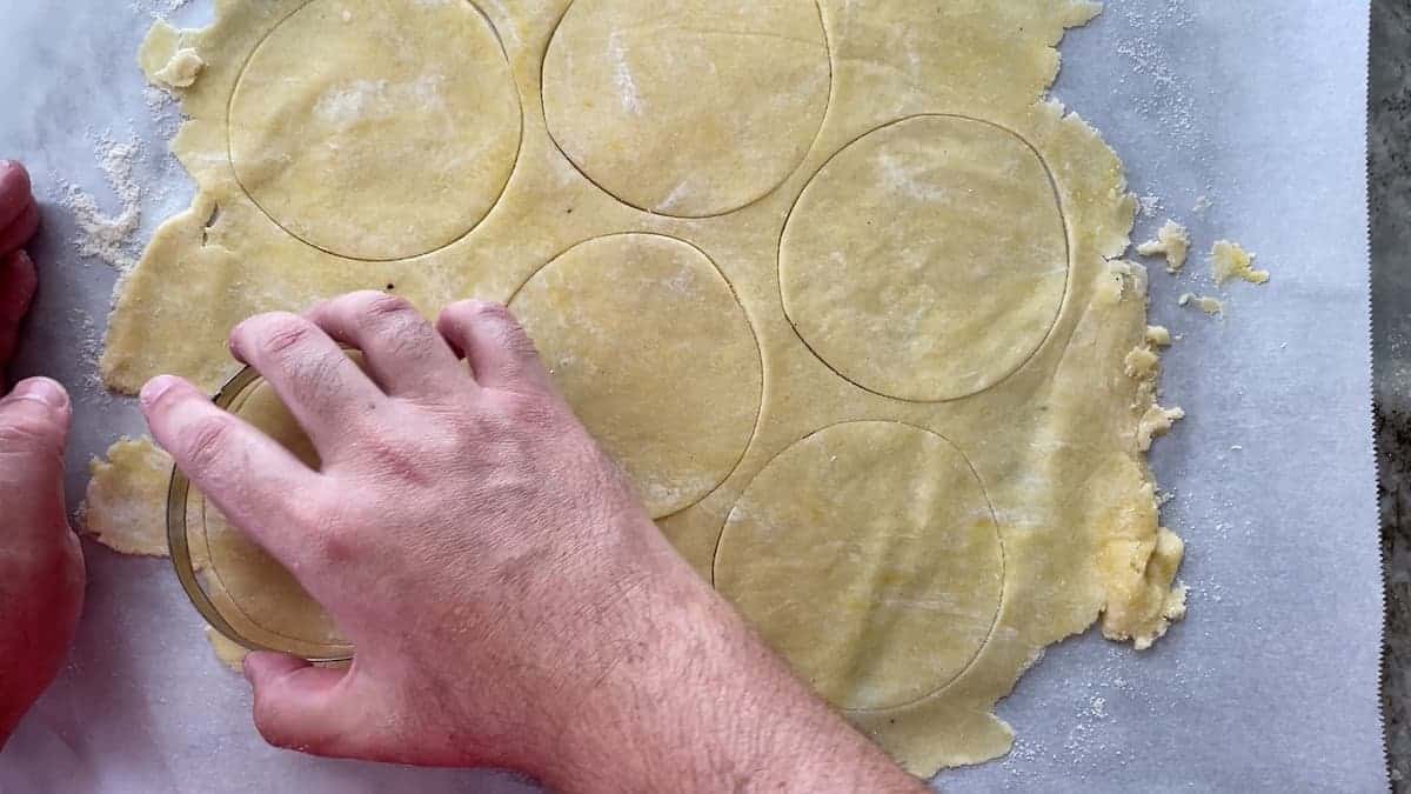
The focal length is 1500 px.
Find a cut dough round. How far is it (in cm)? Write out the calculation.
Pixel: (868, 562)
Edge pixels: (783, 452), (953, 679)
Apparent span = √((953 − 783)² + (679 − 452)²) = 284 px
Real span ≈ 9.4 cm
Depth = focal length × real span ÷ apparent span = 1500 × 9.4 ÷ 284 = 49.6 cm
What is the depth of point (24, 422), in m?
0.470
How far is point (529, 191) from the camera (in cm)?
50.2
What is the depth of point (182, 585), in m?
0.487
